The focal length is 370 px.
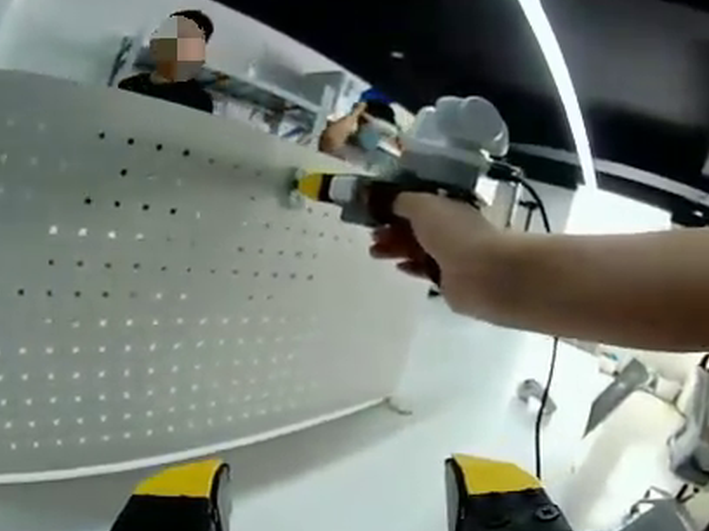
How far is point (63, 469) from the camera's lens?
0.798 feet

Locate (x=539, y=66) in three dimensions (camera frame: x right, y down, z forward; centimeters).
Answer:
(168.2, -181.1, 267.7)

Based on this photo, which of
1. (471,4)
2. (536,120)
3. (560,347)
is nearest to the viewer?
(560,347)

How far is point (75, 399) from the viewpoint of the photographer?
0.250m

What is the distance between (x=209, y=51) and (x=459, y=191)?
2.966 meters

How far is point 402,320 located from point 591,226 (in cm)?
544.3

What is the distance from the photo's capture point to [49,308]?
22.1 cm

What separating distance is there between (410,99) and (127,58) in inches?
125.78

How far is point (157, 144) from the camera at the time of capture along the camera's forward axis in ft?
0.855

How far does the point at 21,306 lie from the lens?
202 millimetres

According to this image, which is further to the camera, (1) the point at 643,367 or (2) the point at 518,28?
(2) the point at 518,28

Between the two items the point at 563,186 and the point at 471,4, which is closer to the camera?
the point at 471,4

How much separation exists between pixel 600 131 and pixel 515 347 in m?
3.487

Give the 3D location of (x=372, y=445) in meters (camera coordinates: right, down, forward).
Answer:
(0.030, 0.270, 0.510)

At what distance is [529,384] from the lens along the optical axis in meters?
0.841

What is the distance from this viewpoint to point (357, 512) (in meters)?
0.355

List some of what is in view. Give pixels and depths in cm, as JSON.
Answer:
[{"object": "white table", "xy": [327, 509], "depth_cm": 35.1}, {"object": "white perforated mounting plate", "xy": [136, 283], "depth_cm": 28.0}]

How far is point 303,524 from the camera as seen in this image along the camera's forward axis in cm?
31.6
